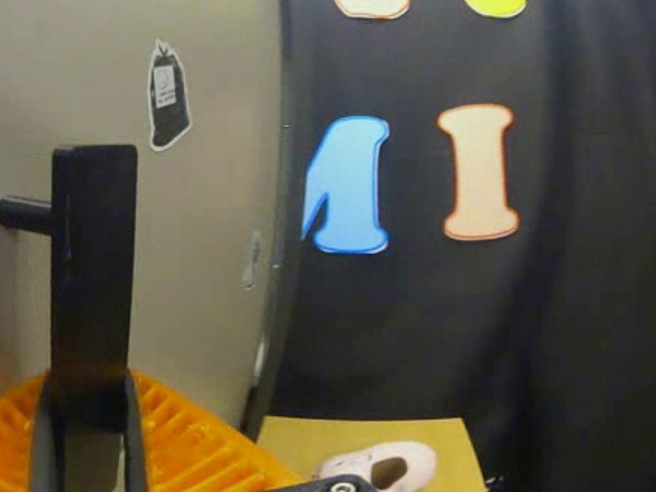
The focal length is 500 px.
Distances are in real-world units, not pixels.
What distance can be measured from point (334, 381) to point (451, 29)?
802mm

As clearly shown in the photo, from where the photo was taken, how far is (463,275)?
0.94m

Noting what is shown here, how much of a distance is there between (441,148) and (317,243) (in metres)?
0.31

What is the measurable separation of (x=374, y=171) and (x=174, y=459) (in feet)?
2.78

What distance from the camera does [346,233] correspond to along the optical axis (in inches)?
36.20

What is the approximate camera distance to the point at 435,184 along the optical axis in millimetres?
921

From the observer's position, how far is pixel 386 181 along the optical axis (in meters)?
0.92

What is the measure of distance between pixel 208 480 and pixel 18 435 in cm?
5.0

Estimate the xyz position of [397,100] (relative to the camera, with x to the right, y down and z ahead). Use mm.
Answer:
(151, -298, 902)

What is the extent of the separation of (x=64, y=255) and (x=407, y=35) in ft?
3.10

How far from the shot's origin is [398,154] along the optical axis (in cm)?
91.3

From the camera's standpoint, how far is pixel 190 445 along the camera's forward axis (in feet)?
0.35

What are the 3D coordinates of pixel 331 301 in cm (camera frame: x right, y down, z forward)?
(1.1, 11.6, 93.0)

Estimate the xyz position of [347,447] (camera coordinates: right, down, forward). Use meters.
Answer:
(0.077, 0.393, 0.799)

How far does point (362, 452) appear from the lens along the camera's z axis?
25.80 inches

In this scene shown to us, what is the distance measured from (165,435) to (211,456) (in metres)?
0.02

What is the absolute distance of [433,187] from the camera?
921 millimetres

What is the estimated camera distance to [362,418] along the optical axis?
3.191 feet
